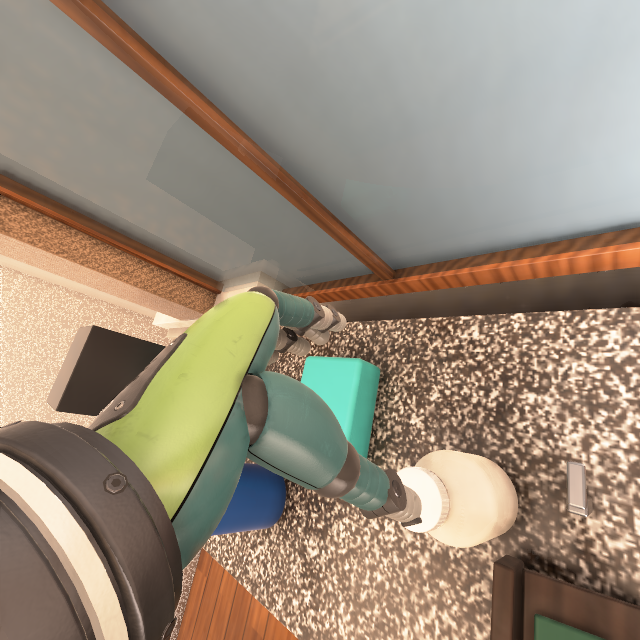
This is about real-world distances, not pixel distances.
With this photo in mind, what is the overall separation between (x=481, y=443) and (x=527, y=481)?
60 millimetres

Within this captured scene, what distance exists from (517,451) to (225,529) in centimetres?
44.7

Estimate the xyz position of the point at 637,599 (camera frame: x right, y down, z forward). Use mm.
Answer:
(290, 256, 286)

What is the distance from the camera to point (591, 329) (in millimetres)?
377

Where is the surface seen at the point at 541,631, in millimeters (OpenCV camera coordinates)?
(198, 279, 280)

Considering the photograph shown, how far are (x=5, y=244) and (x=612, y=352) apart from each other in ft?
3.426

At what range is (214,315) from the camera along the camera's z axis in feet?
0.380

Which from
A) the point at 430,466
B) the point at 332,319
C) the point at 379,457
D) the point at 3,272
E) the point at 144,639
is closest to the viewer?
the point at 144,639

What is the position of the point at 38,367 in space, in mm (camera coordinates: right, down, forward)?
(-1238, 209, 1376)

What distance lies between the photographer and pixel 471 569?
0.372 metres

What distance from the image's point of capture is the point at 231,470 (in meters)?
0.080

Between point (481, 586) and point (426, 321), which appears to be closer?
point (481, 586)

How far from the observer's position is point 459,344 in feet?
1.558

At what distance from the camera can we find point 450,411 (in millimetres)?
450

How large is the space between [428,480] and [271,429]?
232 millimetres

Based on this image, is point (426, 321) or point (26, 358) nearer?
point (426, 321)

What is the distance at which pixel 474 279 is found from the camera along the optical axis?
1.717 ft

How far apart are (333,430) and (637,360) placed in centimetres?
41.3

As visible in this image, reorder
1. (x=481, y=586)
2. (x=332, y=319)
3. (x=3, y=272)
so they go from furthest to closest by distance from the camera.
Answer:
(x=3, y=272) > (x=481, y=586) > (x=332, y=319)

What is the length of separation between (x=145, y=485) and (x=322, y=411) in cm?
5.7

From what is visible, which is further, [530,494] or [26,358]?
[26,358]

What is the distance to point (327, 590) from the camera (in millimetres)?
476

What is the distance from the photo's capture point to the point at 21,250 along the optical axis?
66.3 centimetres
